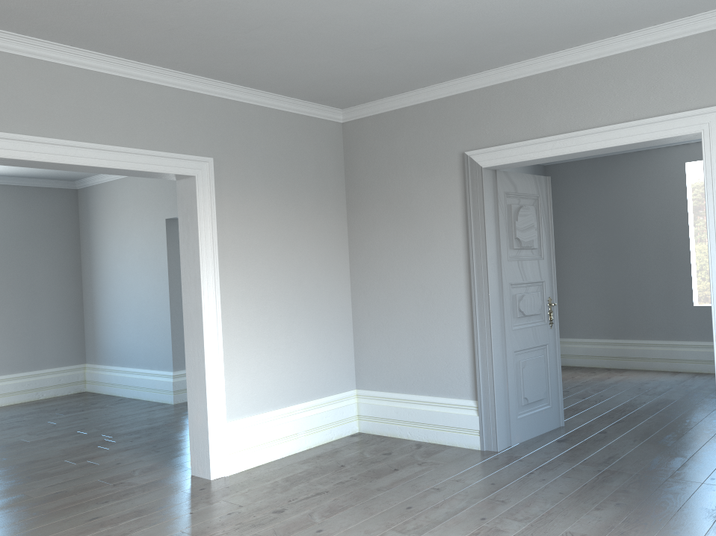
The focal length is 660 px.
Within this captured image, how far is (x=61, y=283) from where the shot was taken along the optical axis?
27.9 feet

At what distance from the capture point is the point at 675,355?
775 cm

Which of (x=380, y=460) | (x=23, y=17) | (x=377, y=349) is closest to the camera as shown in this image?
(x=23, y=17)

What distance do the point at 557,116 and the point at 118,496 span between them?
150 inches

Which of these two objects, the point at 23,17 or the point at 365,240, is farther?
the point at 365,240

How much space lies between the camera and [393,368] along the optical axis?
5418 millimetres

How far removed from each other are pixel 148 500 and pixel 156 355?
3672 mm

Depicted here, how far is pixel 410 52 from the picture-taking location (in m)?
4.23

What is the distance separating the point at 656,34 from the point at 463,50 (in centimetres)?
116

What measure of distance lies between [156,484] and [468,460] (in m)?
2.14

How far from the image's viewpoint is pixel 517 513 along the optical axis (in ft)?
11.8

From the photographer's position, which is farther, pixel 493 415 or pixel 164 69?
pixel 493 415

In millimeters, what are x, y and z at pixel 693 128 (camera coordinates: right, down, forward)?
(1982, -827, 3892)

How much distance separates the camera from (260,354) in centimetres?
489

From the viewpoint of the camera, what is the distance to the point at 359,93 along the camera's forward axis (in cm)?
513

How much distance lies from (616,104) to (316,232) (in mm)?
2442

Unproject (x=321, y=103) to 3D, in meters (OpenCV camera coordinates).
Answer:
(-0.29, -1.33, 5.36)

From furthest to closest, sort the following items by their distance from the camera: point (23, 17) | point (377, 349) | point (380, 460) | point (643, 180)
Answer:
1. point (643, 180)
2. point (377, 349)
3. point (380, 460)
4. point (23, 17)

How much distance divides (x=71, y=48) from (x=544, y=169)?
6433 millimetres

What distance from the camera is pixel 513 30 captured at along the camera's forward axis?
12.9ft

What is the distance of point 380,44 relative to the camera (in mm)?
4046

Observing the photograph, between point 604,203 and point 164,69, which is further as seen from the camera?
point 604,203

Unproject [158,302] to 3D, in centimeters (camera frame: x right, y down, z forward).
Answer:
(-229, 40, 760)
